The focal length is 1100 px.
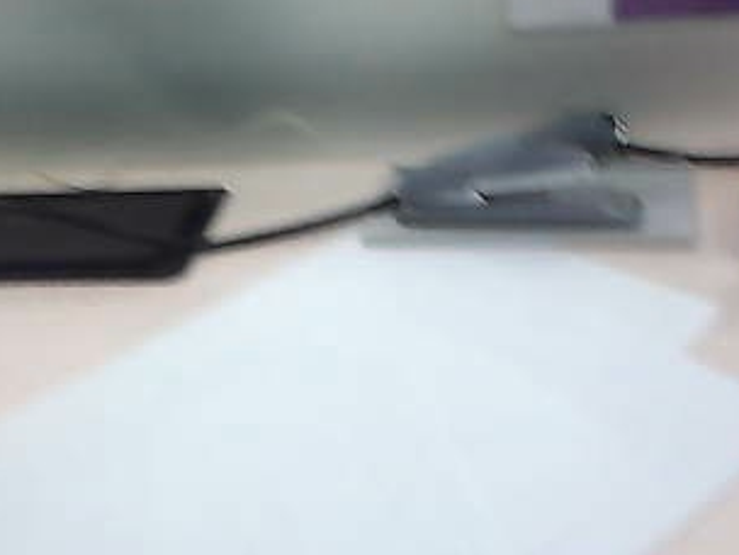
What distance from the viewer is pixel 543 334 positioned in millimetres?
545

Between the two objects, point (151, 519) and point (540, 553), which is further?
point (151, 519)

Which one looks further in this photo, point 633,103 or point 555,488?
point 633,103

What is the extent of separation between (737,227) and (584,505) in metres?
0.233

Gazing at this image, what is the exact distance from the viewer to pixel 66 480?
0.489 m

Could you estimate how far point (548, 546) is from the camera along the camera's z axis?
1.408 ft

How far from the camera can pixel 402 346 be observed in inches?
21.55

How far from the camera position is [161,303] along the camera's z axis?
23.92 inches

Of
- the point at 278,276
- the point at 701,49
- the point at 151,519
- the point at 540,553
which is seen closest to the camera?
the point at 540,553

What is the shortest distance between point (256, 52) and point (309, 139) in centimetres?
6.9

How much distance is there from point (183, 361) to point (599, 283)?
21.7 centimetres

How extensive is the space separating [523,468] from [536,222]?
192 millimetres

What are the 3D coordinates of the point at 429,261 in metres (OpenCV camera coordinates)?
(0.033, -0.009, 0.612)

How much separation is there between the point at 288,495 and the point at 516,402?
4.41 inches

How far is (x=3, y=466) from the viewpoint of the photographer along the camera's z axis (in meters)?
0.502

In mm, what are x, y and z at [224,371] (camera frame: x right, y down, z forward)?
(-72, 47, 547)

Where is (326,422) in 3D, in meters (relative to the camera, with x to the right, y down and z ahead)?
(-0.019, 0.066, 0.504)

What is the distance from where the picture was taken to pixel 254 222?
0.676 metres

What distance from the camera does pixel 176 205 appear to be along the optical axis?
2.273ft

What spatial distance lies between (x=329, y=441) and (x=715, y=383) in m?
0.173

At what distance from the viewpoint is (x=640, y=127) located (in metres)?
0.695

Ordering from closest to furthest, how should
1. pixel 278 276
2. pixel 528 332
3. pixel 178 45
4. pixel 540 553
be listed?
pixel 540 553 < pixel 528 332 < pixel 278 276 < pixel 178 45
